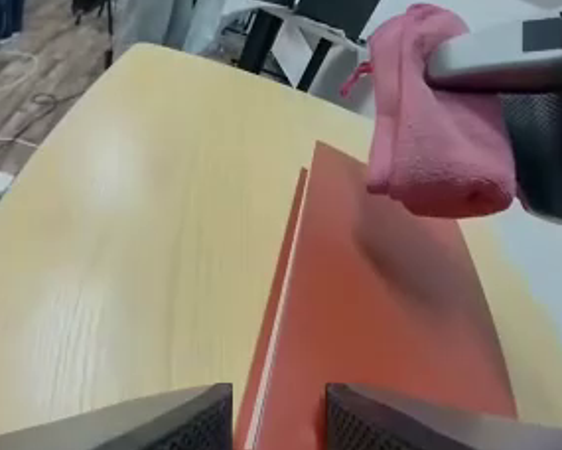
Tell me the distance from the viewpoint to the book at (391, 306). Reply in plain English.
Roughly 16.4 cm from the viewpoint.
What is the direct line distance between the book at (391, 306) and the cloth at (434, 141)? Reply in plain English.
Straight line: 9.5 cm.
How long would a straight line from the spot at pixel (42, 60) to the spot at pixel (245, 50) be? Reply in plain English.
approx 132.7 cm
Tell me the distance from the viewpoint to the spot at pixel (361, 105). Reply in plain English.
Its depth is about 167.2 cm.
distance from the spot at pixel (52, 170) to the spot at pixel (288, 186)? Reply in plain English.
Around 18.7 cm.
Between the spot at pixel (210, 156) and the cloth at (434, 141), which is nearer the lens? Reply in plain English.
Going with the cloth at (434, 141).
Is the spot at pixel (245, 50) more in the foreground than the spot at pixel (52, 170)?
No
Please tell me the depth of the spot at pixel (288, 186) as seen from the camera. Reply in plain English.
26.6 cm, roughly.
